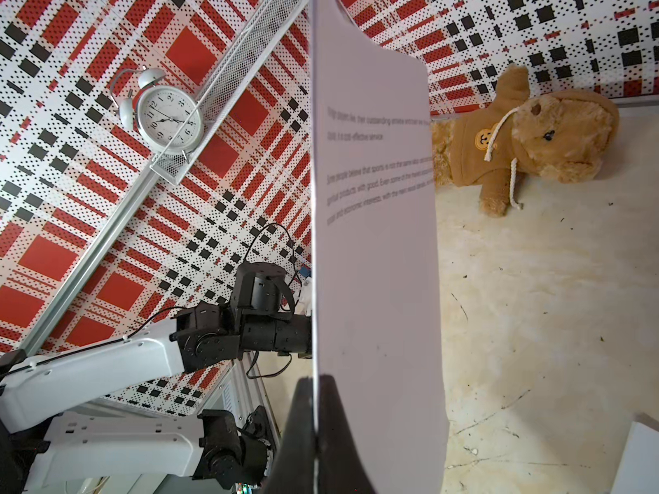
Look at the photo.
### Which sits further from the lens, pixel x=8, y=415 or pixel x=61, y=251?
Pixel x=61, y=251.

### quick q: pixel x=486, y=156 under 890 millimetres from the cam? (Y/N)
Y.

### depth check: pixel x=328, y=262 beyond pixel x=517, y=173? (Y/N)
N.

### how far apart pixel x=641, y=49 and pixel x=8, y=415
878 millimetres.

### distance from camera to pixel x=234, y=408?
652 millimetres.

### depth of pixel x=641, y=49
392 millimetres.

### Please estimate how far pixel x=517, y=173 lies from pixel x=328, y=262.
484 millimetres.

